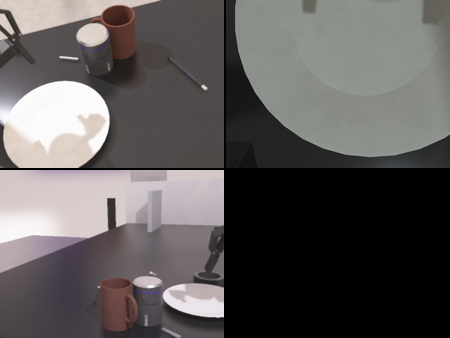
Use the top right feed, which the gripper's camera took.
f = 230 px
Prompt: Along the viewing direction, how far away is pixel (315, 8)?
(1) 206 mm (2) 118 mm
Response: 1

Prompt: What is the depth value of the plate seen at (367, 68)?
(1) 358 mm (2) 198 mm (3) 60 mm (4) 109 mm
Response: 2

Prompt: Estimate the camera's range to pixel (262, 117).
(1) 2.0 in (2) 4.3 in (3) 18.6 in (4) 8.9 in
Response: 4

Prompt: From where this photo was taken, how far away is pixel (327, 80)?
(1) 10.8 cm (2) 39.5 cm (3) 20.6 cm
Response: 3

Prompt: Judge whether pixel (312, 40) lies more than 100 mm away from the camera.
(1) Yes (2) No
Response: 1

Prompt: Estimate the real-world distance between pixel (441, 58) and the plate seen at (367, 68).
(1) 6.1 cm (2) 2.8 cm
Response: 1

